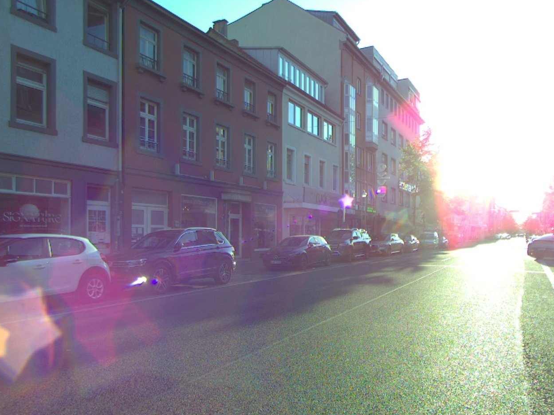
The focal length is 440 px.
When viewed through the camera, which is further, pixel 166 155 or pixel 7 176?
pixel 166 155

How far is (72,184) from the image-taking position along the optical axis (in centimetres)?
1381

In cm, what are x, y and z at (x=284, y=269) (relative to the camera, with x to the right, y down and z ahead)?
(27, 236, 1722)

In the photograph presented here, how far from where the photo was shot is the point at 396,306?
8.47m

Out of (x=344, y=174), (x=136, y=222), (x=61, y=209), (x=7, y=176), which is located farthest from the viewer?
(x=344, y=174)

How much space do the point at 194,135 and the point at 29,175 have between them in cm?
791

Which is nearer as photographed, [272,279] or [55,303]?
[55,303]

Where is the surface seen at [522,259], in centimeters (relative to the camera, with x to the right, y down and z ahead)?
(1295, 265, 2337)

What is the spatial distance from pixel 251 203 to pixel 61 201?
10722 millimetres

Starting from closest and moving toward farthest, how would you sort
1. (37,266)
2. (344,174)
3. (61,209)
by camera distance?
(37,266) → (61,209) → (344,174)

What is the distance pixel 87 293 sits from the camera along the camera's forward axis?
30.2 feet

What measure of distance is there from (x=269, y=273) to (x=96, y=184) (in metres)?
6.65

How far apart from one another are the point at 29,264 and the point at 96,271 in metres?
1.67

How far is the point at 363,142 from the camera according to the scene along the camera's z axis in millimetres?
39575

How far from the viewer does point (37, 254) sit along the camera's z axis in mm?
8386

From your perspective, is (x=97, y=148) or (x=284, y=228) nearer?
(x=97, y=148)

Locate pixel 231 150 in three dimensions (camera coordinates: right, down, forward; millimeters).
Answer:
(-2235, -2683, 21708)

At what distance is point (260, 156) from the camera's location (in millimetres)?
24101

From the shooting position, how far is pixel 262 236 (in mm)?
25819

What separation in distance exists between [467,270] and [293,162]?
13.8 metres

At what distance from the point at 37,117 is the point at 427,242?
37.0 meters

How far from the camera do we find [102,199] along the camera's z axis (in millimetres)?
14991

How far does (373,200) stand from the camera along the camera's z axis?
42067 mm
